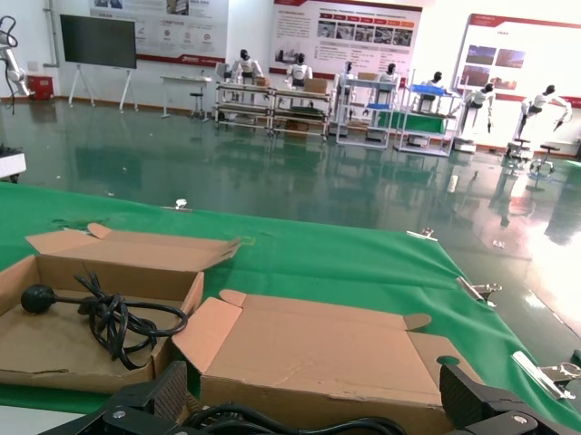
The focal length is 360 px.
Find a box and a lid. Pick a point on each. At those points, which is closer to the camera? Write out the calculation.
Box: pixel (49, 349), depth: about 40.2 cm
Lid: pixel (142, 249), depth: about 63.5 cm
Depths: 40.2 < 63.5
Closer to the camera: box
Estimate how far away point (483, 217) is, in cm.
385.3
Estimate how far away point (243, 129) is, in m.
6.846
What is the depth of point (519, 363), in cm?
46.0
